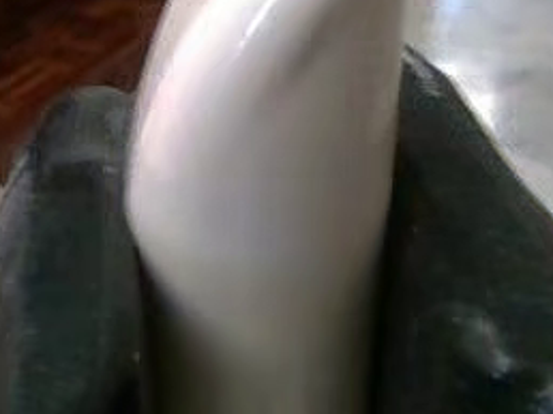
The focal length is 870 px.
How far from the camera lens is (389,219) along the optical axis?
70 millimetres

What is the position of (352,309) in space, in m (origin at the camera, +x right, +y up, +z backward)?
(0.006, -0.008, -0.069)

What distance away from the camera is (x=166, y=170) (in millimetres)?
61

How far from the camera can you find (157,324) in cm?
6.8

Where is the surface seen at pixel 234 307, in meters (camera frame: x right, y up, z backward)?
(-0.003, -0.007, -0.065)

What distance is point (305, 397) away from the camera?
7.2cm

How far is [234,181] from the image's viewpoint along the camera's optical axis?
6.0 cm

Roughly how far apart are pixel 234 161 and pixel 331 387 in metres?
0.024

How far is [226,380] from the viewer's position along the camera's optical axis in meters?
0.070

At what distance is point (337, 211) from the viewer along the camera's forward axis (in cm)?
6.3

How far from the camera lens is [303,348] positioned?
0.069 m

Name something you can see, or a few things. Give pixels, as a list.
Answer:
- white curved grip (311, 82)
